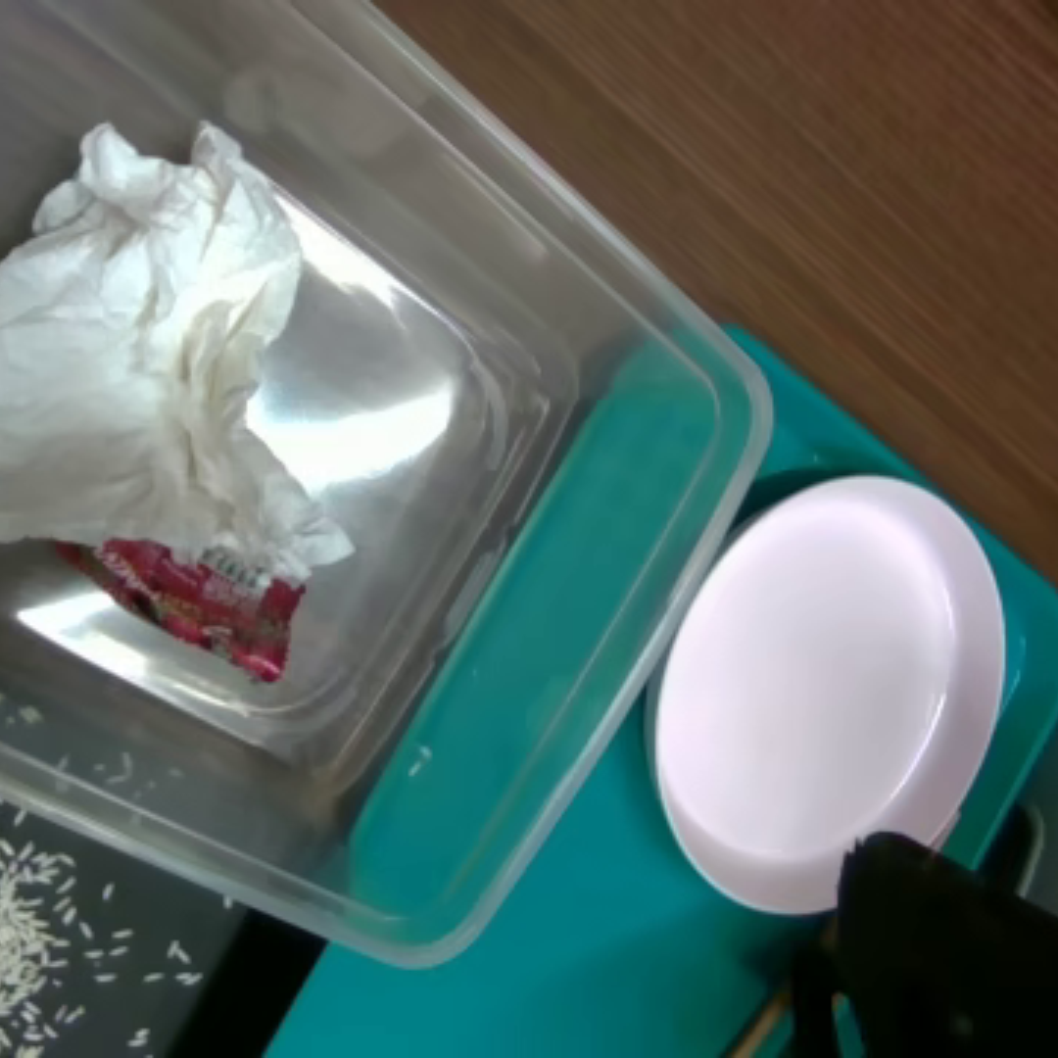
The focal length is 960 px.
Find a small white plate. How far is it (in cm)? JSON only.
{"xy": [827, 692], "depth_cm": 41.6}
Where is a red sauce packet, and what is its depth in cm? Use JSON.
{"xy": [213, 603], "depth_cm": 27.5}
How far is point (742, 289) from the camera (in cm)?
37.8
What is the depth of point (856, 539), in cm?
40.5
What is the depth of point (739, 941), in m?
0.422
